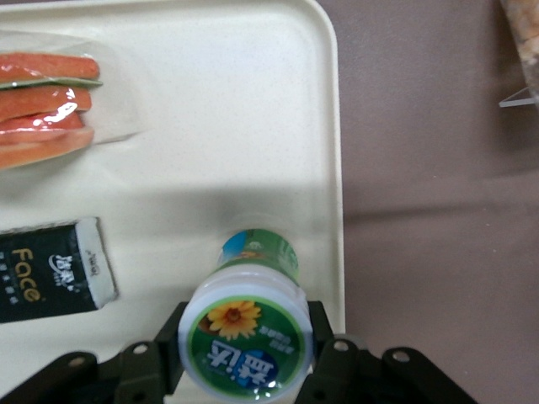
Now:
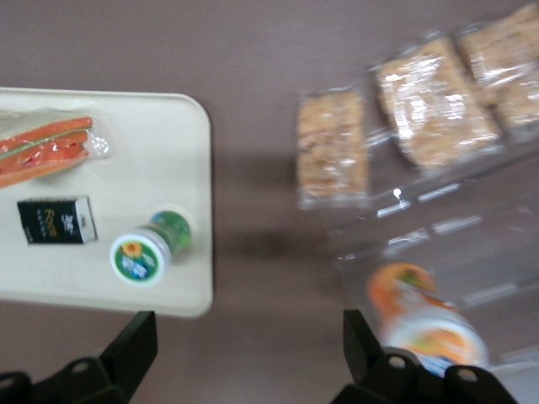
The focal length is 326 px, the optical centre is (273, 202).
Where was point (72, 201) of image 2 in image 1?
[70, 226]
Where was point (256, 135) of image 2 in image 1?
[418, 61]
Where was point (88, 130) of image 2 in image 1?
[92, 87]
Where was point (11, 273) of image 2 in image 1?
out of view
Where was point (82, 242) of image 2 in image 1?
[93, 307]
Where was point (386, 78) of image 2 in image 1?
out of view
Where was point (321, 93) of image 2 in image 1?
out of view
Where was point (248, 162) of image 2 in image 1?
[405, 114]
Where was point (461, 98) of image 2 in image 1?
out of view
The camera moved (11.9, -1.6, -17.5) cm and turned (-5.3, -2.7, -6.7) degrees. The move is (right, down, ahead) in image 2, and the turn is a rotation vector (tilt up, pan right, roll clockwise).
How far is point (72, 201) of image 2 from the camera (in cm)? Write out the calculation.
Same point in image 1: (70, 226)
Lens distortion: small
With the camera's turn undone = (70, 226) rotated by (5.3, 2.7, 6.7) degrees = (91, 173)
Disparity in y = 173 - 201 = -28 px
Pixels from centre = 173 - 202 = -29 px
Depth = (focal length * move down - pixels from centre * move ahead) / disparity = (326 * (-1.6) - (-29) * (-17.5)) / (-28) = (-521.6 - 507.5) / (-28) = -1029.1 / (-28) = 36.8 cm
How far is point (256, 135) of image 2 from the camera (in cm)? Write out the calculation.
Same point in image 1: (418, 61)
Lens distortion: small
With the camera's turn undone = (418, 61) rotated by (5.3, 2.7, 6.7) degrees = (462, 40)
Disparity in x = 462 - 256 = 206 px
Pixels from centre = 462 - 273 = 189 px
Depth = (focal length * move right - pixels from centre * move ahead) / disparity = (326 * 11.9 - 189 * (-17.5)) / 206 = (3879.4 - (-3307.5)) / 206 = 7186.9 / 206 = 34.9 cm
